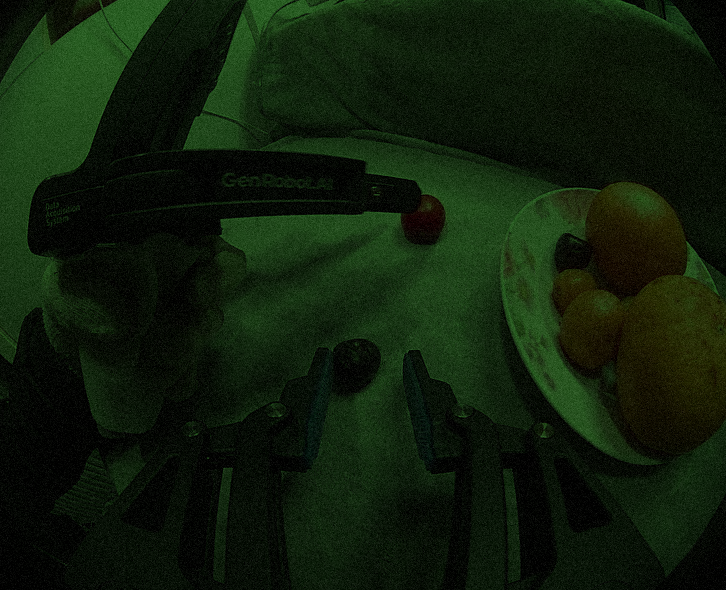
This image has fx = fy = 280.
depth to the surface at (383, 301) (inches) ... 6.3
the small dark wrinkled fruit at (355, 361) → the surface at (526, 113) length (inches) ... 9.1
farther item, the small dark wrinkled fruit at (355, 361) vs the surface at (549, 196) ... surface at (549, 196)
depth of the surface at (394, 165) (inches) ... 10.1
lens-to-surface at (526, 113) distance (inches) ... 6.8
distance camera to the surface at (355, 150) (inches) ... 11.9
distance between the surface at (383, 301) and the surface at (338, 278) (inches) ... 1.4
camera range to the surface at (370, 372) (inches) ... 4.9
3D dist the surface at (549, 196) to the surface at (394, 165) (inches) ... 6.2
